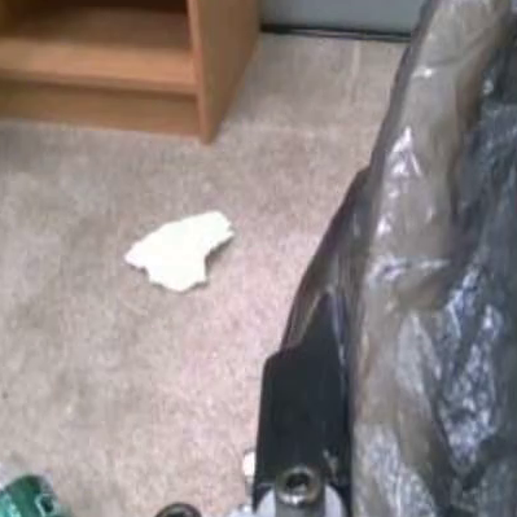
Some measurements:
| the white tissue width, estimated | 11.1cm |
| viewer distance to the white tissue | 75.5cm |
